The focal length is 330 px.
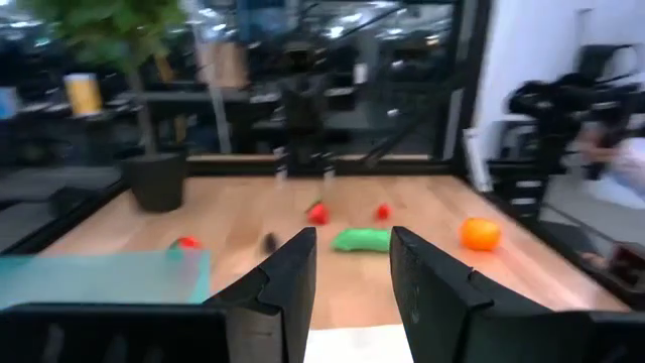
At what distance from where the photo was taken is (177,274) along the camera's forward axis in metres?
0.321

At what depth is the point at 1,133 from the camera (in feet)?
9.959

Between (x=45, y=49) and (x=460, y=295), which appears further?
(x=45, y=49)

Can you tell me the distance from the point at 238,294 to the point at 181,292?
30.8 cm

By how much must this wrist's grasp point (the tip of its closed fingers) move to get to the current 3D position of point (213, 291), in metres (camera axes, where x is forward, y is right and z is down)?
(0.264, -0.139, 0.104)

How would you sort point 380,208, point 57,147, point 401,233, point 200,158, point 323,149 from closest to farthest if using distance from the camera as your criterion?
point 401,233 → point 380,208 → point 323,149 → point 200,158 → point 57,147

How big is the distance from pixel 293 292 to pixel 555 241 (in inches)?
21.79

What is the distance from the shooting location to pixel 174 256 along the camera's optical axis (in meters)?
0.314

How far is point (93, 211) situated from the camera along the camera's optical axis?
555 mm

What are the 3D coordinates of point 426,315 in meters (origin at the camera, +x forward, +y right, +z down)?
(0.075, 0.023, 0.030)

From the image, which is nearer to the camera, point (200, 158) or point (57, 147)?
point (200, 158)

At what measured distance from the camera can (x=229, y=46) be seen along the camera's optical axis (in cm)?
120.2

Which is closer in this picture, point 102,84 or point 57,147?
point 102,84

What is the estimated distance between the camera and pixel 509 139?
10.529 feet

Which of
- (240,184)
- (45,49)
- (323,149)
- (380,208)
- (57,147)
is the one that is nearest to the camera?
(380,208)

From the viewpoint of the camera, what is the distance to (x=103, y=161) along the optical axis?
3263 mm

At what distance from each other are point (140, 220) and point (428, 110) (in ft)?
2.043

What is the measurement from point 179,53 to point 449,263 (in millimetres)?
2539

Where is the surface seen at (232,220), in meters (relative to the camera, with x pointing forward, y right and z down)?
(0.543, -0.155, 0.059)

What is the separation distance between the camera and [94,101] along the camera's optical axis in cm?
196.5

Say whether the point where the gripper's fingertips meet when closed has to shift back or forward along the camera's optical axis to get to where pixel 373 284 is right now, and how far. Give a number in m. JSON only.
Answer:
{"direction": "forward", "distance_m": 0.280}

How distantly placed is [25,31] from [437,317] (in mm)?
3872

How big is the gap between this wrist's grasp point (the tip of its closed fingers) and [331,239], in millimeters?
387

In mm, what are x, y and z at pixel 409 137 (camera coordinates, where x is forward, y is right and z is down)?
(765, 197, -111)

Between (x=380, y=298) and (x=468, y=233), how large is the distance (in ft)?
0.611

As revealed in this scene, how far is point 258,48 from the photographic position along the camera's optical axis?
4.368ft

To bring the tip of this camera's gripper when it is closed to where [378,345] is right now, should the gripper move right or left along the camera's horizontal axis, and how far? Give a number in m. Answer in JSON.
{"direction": "right", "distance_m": 0.038}
